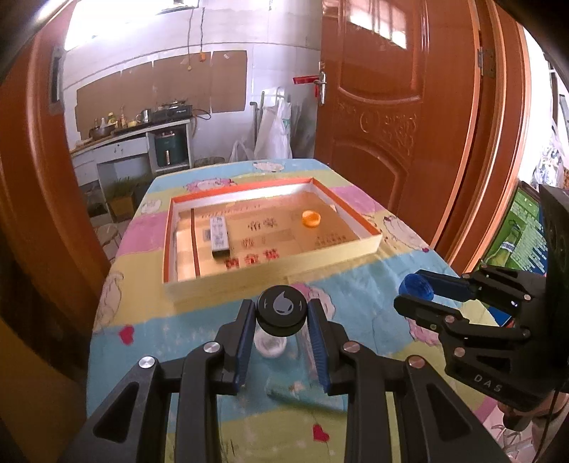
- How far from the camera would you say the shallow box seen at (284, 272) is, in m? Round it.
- 0.26 meters.
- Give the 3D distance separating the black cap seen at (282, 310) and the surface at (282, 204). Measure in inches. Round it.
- 12 inches.
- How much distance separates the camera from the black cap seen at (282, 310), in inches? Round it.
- 5 inches.
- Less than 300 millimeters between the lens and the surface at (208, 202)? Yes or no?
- No.
